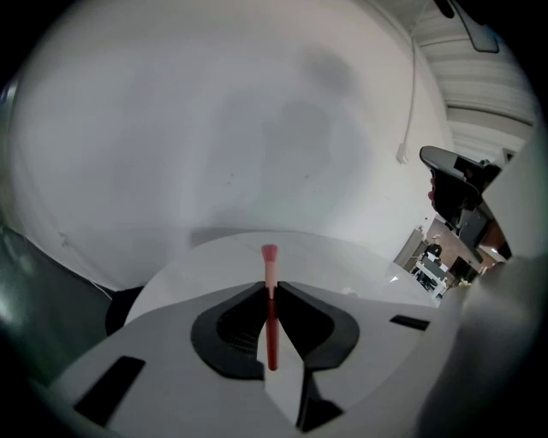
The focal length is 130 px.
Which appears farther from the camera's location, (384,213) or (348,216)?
(384,213)

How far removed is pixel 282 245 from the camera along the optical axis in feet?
1.307

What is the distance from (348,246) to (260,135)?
616mm

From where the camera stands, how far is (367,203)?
58.2cm

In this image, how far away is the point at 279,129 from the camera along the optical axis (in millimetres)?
346

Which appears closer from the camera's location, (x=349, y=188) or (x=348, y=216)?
(x=349, y=188)

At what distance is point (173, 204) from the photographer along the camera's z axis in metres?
0.359

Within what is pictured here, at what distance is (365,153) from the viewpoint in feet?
1.475

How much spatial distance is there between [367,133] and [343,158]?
173 millimetres

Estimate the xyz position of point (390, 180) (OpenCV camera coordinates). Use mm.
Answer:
(658, -210, 560)

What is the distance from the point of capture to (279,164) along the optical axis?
15.60 inches

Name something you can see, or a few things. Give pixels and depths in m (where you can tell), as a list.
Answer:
- table (214, 256): 0.263 m
- brush (271, 329)

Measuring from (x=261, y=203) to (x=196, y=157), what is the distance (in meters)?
0.249

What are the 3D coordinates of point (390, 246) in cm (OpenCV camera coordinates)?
(104.6, 25.5, 91.2)

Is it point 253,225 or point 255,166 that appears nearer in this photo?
point 255,166

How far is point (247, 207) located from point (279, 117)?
0.996 feet

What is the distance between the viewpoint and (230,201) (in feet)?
1.342

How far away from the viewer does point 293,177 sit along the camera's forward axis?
42.7 centimetres
